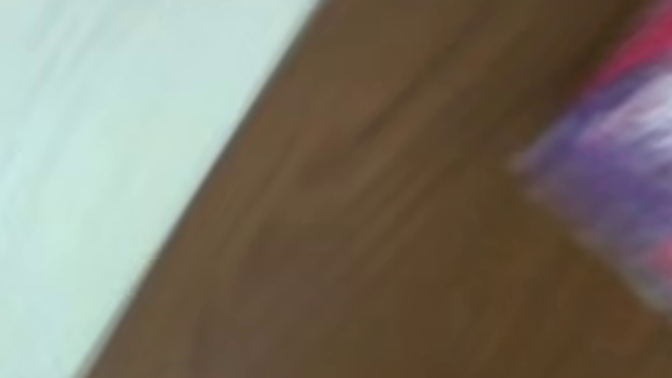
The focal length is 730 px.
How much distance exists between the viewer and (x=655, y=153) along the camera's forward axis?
26.8cm

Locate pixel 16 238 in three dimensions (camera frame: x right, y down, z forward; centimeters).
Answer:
(-20.4, 3.1, 45.2)

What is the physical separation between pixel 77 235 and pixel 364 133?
0.206 metres

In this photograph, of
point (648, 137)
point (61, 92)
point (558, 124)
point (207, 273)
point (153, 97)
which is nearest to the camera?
point (648, 137)

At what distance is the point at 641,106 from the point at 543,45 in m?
0.109

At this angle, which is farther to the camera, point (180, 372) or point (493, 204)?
point (180, 372)

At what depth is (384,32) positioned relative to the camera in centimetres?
44.0

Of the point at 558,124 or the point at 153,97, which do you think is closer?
the point at 558,124

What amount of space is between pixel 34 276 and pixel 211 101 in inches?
6.67

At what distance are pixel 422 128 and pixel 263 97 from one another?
0.429 ft

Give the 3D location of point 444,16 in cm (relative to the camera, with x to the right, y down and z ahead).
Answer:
(5.9, -9.4, 41.5)

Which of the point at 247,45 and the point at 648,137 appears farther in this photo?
the point at 247,45

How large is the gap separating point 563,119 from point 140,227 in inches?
11.76

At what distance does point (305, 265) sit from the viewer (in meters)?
0.454

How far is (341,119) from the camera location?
1.480 ft

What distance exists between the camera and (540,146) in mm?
369

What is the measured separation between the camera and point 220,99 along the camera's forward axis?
484 millimetres

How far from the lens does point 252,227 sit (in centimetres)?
48.9

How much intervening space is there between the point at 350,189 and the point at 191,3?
0.141 meters

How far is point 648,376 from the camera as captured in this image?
0.321 meters

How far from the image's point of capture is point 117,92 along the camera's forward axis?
1.417ft

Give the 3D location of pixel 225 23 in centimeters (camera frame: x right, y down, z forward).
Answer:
(-6.8, -9.9, 44.8)

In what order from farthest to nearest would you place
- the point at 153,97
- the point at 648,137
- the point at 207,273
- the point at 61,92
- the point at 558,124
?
1. the point at 207,273
2. the point at 153,97
3. the point at 61,92
4. the point at 558,124
5. the point at 648,137
